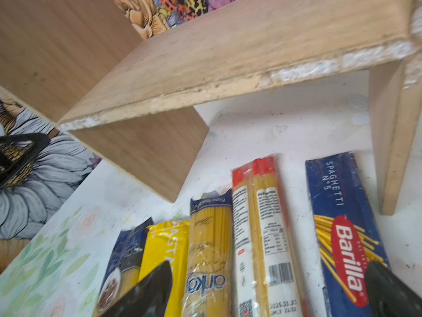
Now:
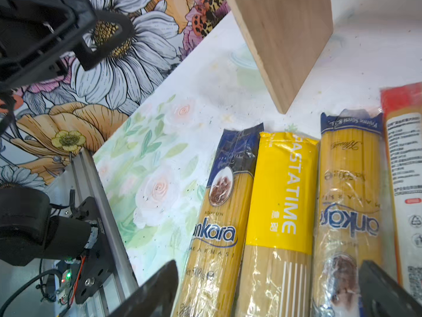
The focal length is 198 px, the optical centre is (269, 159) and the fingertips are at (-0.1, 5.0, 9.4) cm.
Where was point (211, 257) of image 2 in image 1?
out of view
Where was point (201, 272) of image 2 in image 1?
out of view
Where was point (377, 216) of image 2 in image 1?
[223, 271]
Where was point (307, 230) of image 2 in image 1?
[178, 302]
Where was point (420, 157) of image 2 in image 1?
[245, 218]
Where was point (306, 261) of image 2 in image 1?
out of view
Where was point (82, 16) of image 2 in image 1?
out of view
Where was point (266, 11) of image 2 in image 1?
[128, 143]
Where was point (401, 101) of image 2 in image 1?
[238, 178]
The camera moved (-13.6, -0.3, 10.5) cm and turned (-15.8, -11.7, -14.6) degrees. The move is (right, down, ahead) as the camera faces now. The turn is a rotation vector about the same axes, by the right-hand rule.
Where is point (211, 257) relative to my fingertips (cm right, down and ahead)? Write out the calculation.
In image 1: out of view, so can't triangulate
Depth by eye ≈ 23.4 cm
Right of the camera ≈ -6.9 cm
Down from the camera ≈ 10.9 cm
From the fingertips = (right, down, depth) − fingertips = (-6.9, 10.9, 23.4) − (-0.1, 5.0, 9.4) = (-6.8, 5.9, 14.0) cm
Would closing now pinch that exact spot? no
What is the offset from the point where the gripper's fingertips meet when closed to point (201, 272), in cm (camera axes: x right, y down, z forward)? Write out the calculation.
In image 1: out of view, so can't triangulate
Depth by eye ≈ 22.9 cm
Right of the camera ≈ -7.9 cm
Down from the camera ≈ 12.3 cm
From the fingertips = (right, down, depth) − fingertips = (-7.9, 12.3, 22.9) − (-0.1, 5.0, 9.4) = (-7.8, 7.3, 13.5) cm
Would closing now pinch that exact spot? no
